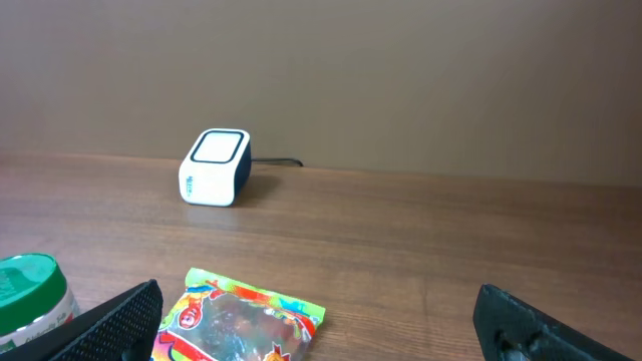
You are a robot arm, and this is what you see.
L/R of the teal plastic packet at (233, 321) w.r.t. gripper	left
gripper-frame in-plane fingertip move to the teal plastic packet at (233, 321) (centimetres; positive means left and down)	(6.8, 13.7)
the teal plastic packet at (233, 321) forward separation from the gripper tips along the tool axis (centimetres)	11.4
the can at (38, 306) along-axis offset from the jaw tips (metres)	0.104
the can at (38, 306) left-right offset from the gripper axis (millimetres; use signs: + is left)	206
